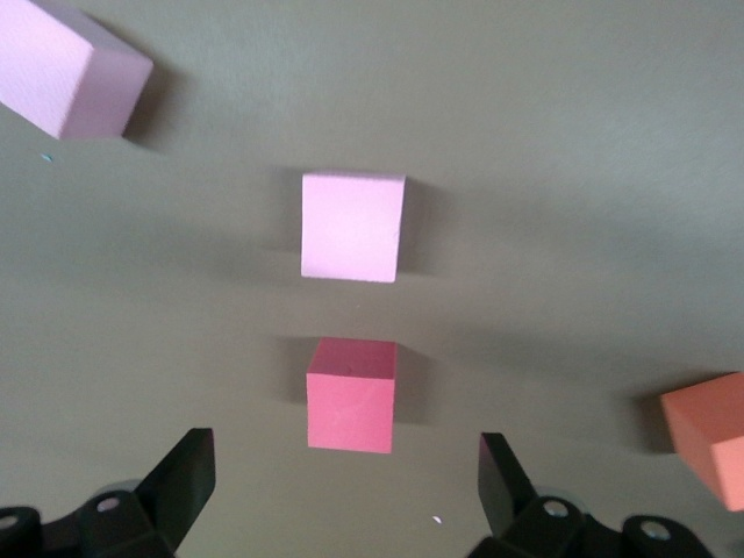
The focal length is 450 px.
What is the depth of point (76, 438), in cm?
40.9
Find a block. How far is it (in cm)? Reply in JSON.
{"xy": [73, 80], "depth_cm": 25.3}
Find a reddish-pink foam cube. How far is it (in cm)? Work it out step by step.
Location: (352, 371)
Opposite edges: (347, 448), (353, 339)
Apparent span = √((353 − 347)² + (448 − 339)²) = 109 px
Physical span ≈ 8.0 cm
Distance = focal length × physical span ÷ apparent span = 450 × 8.0 ÷ 109 = 33.0 cm
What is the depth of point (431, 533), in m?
0.41
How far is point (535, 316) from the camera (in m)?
0.34
